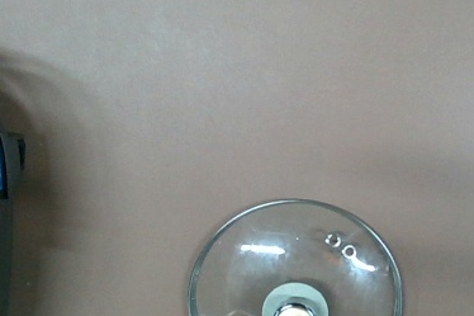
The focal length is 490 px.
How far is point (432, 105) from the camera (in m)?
0.521
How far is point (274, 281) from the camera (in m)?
0.556
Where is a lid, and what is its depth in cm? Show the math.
Pixel: (297, 298)
Edge pixels: (189, 300), (401, 300)
Size in the image = 401 - 189 = 212 px
Physical size ≈ 24.1 cm
Distance = focal length · physical size / size in the image = 490 · 24.1 / 212 = 55.7 cm
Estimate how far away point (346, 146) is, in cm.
52.9
